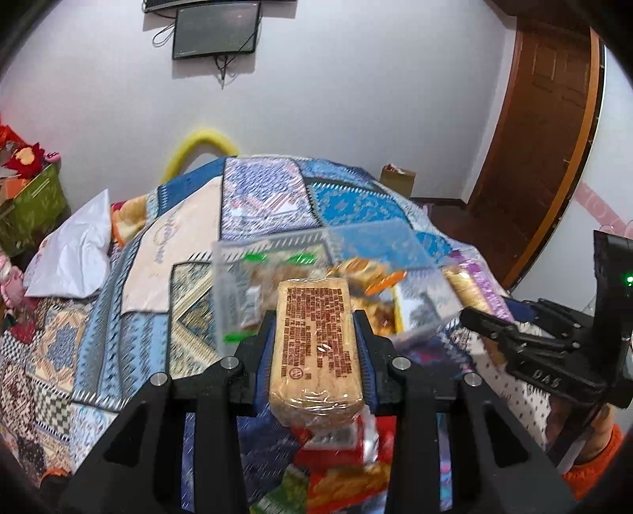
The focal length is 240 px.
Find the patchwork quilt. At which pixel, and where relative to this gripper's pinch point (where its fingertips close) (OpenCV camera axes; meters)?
[127,301], offset (-0.279, 0.032, 0.142)

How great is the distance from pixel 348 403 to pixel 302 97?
4.419 ft

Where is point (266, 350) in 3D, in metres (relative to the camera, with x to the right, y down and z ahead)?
(-0.021, 0.039, 0.094)

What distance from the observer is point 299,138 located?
1250 mm

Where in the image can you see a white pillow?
[75,253]

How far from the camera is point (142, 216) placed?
52.6 centimetres

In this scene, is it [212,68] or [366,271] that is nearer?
[366,271]

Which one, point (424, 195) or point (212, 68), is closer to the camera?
point (212, 68)

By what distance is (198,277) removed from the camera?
325mm

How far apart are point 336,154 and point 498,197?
55.93 inches

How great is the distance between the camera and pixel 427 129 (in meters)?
1.41

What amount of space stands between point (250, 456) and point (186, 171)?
1333 millimetres

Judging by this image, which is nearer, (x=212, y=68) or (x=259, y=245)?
(x=259, y=245)

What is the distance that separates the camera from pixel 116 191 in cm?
103.1

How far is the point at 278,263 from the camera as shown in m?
0.25

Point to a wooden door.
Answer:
(546, 138)

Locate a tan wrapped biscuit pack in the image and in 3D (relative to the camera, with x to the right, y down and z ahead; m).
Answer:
(317, 340), at (0.000, 0.036, 0.099)

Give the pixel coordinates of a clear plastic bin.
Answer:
(380, 245)

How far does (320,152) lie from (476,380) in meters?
1.44

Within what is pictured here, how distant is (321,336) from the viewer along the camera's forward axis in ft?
0.33

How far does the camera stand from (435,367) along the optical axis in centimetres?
24.7

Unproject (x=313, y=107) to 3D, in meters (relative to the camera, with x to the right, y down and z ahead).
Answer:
(-0.023, -0.801, 1.143)
